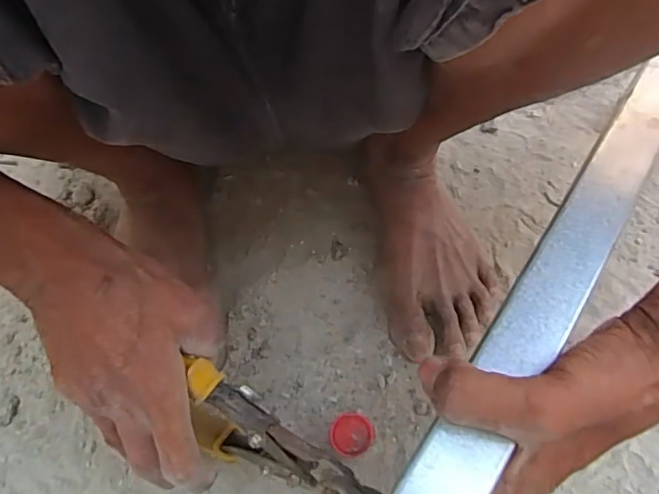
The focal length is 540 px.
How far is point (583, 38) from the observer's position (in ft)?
0.663

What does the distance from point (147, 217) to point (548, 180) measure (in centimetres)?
37.1

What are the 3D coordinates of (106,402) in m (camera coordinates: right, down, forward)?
(-0.117, 0.082, 0.277)

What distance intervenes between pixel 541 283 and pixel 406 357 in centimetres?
17.6

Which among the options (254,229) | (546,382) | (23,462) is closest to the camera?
(546,382)

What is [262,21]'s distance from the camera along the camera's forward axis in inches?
11.59

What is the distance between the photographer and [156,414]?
0.892 ft

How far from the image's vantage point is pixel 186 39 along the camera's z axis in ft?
0.894

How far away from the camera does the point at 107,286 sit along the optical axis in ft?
0.915

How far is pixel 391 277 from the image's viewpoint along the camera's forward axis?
0.437 metres

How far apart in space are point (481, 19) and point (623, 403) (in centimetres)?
15.7

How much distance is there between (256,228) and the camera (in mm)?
489

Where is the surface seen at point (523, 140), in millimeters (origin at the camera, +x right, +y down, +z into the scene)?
(196, -107, 547)

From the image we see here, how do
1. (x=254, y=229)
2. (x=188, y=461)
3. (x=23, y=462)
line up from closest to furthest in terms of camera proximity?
(x=188, y=461), (x=23, y=462), (x=254, y=229)

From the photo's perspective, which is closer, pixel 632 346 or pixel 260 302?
pixel 632 346

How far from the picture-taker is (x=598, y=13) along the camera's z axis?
0.610 ft

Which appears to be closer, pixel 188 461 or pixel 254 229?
pixel 188 461

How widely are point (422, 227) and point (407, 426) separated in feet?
0.509

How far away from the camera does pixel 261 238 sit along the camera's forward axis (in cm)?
48.4

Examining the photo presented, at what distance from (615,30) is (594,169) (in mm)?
125

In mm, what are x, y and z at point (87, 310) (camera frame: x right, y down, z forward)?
(-124, 33, 276)

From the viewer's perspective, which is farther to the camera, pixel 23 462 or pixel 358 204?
pixel 358 204

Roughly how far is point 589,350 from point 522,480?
0.216 feet
